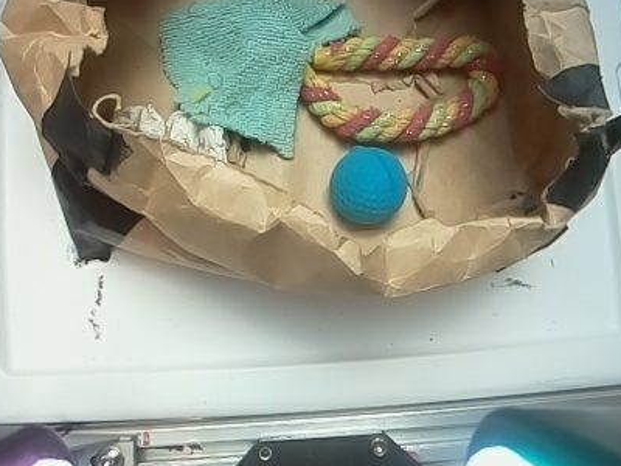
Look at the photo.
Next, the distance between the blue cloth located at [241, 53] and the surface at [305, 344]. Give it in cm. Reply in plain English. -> The blue cloth located at [241, 53] and the surface at [305, 344] sit about 16.5cm from each other.
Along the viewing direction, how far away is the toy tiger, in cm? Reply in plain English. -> I'd need a view that shows the toy tiger, and this one doesn't.
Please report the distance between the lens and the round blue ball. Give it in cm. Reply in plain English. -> From where the picture was taken, the round blue ball is about 27.2cm away.
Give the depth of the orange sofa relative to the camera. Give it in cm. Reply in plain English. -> I can't spot any orange sofa.
